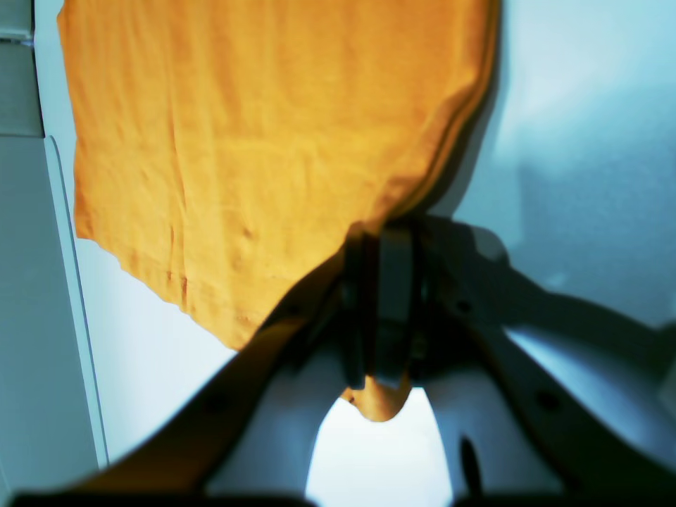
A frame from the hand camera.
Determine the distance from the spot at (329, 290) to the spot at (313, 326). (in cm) 1.2 centimetres
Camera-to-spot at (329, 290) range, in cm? 8.9 centimetres
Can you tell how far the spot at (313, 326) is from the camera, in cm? 7.9 centimetres
